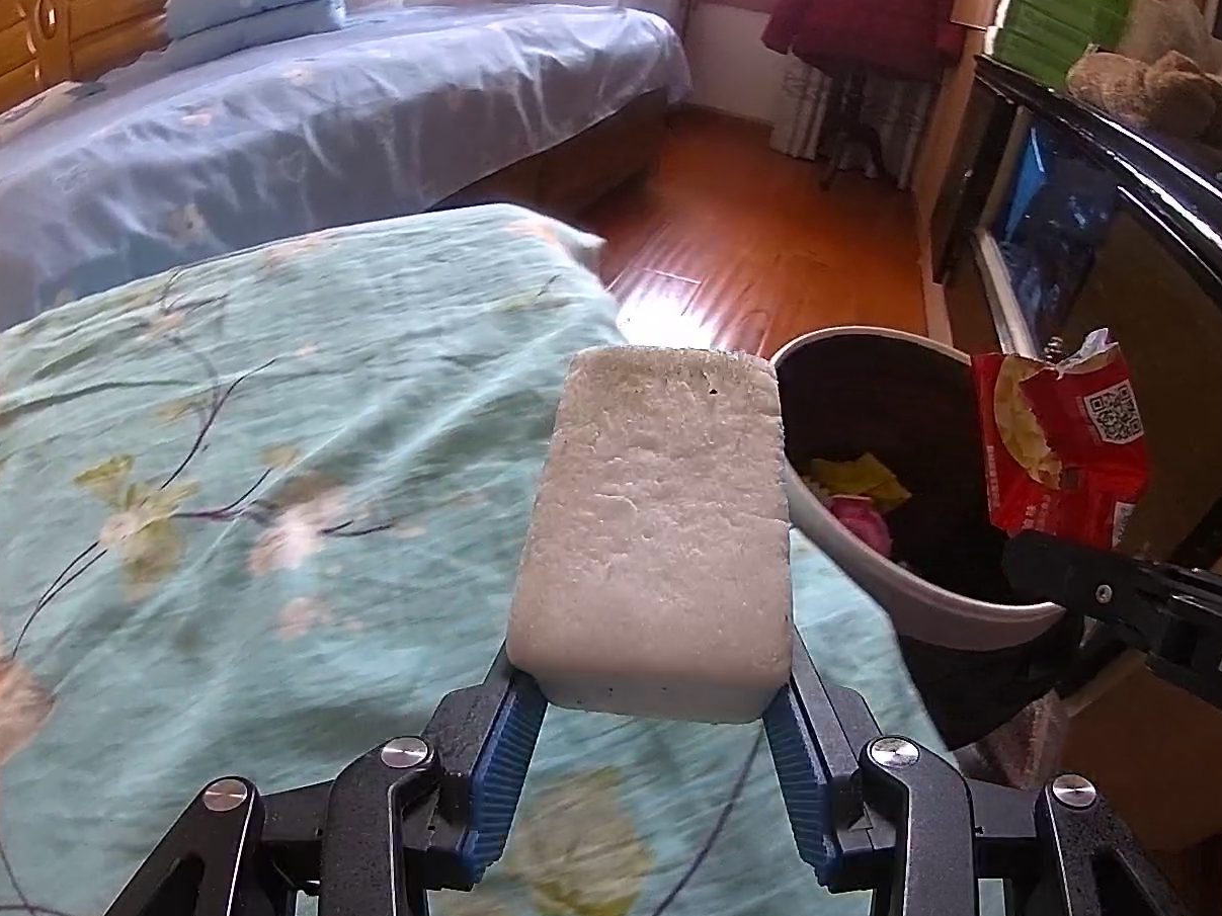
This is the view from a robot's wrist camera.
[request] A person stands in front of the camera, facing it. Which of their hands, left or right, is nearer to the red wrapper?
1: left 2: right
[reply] 1
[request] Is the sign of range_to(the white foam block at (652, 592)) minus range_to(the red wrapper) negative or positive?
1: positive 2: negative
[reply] 2
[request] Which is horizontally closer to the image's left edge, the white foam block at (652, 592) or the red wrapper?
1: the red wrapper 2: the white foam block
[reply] 2
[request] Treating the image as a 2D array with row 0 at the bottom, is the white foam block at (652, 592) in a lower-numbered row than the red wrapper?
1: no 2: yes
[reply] 2
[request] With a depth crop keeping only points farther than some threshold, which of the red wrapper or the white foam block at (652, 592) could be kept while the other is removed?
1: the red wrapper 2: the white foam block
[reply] 1
